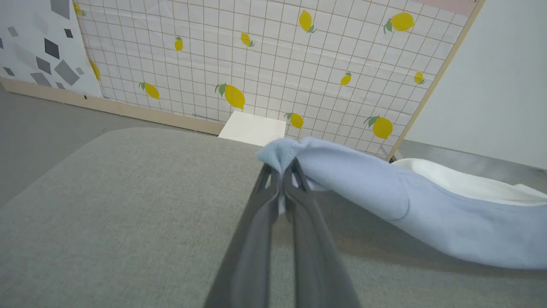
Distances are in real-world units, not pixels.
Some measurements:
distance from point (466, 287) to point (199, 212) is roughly 28.3 centimetres
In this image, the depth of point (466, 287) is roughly 19.5 centimetres.
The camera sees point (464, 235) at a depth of 18.6 centimetres.
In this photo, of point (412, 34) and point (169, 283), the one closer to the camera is point (169, 283).
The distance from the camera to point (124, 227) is 19.7 centimetres.
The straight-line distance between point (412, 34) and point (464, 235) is 66.5 centimetres.
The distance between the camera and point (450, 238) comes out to 18.0 centimetres.
